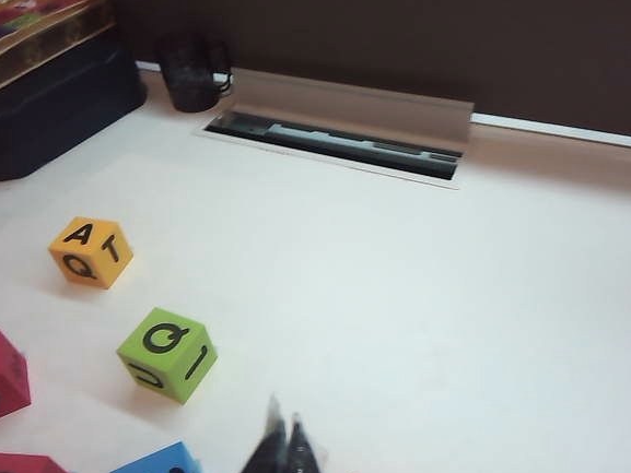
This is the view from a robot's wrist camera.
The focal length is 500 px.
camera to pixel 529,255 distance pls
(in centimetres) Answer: 51.0 centimeters
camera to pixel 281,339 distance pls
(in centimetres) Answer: 46.2 centimeters
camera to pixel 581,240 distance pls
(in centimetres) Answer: 51.8 centimeters
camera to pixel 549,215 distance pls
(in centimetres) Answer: 55.0 centimeters
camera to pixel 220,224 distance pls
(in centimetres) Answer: 58.8 centimeters
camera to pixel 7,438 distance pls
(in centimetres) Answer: 41.4 centimeters
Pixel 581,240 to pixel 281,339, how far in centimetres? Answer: 33.0 centimeters
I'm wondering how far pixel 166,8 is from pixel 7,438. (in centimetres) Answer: 63.0 centimeters
